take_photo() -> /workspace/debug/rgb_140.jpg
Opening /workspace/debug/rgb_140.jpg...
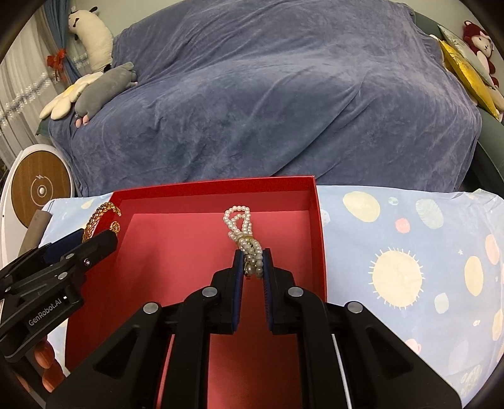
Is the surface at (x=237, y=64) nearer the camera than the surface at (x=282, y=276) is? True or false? false
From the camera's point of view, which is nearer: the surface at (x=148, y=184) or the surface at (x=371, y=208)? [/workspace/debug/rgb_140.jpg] the surface at (x=371, y=208)
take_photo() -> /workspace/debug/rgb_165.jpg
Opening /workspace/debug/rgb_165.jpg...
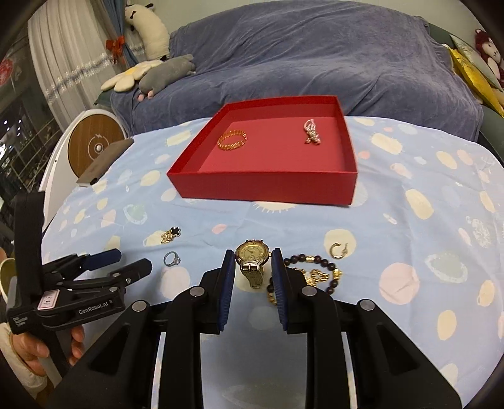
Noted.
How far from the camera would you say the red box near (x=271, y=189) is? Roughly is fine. around 9 inches
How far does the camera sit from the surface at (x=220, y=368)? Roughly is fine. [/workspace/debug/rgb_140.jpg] around 5 inches
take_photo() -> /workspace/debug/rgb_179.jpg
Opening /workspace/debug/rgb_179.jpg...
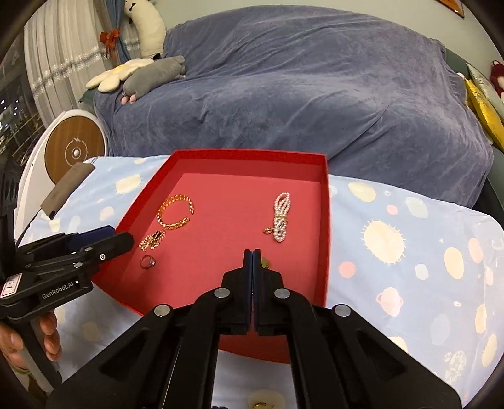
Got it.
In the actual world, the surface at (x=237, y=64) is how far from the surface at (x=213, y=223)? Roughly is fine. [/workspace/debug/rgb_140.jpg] around 27 inches
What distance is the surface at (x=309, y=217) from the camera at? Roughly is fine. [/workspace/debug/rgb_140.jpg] around 7 inches
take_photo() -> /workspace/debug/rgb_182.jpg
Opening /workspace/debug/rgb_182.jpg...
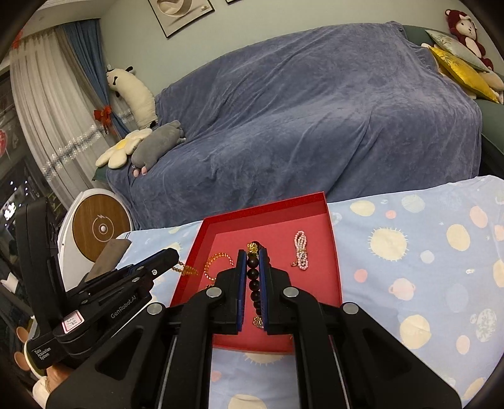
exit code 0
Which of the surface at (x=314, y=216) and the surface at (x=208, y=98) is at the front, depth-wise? the surface at (x=314, y=216)
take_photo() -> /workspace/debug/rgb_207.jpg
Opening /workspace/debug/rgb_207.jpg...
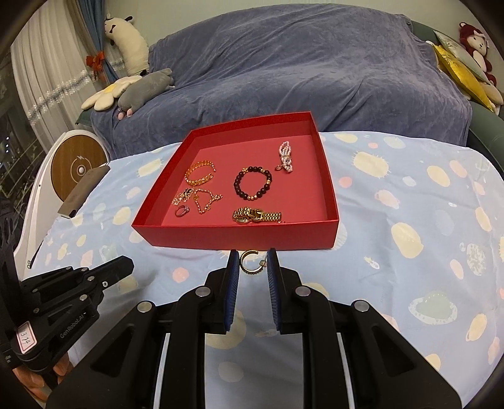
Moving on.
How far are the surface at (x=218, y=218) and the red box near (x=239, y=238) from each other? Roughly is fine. around 3 inches
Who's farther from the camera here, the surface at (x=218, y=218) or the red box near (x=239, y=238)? the surface at (x=218, y=218)
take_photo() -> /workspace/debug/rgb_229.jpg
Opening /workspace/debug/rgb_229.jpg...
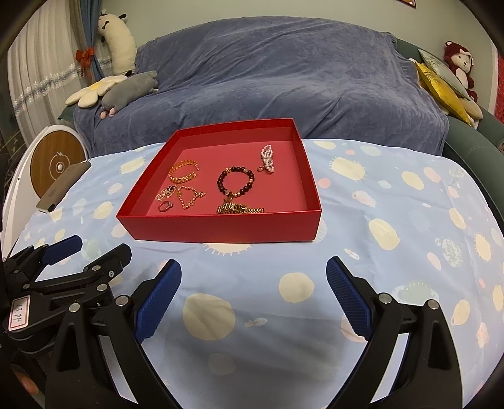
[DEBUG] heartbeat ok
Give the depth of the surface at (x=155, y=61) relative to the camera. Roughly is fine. around 42 inches
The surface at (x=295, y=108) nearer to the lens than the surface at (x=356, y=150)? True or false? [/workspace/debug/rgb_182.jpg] false
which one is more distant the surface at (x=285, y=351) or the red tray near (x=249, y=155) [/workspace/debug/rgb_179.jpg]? the red tray near (x=249, y=155)
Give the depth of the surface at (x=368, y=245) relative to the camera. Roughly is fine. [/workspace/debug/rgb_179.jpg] around 8 inches
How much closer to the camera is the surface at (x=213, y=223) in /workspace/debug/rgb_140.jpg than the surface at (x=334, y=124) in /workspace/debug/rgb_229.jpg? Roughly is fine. 20 inches
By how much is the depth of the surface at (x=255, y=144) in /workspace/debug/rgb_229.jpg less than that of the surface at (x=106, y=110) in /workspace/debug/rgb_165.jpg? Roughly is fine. 22 inches
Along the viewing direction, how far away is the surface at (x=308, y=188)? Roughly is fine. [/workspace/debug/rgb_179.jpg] around 11 inches
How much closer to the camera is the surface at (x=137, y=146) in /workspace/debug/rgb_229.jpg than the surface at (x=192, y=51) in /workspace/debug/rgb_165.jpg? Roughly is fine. 9 inches
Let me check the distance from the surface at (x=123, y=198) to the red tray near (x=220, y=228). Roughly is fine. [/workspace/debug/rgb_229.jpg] around 9 inches
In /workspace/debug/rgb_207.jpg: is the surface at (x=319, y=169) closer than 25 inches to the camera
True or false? true
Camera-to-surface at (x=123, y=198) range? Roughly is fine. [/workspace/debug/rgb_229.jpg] around 12 inches
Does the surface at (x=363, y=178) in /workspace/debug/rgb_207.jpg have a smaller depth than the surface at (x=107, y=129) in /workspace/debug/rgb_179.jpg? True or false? true
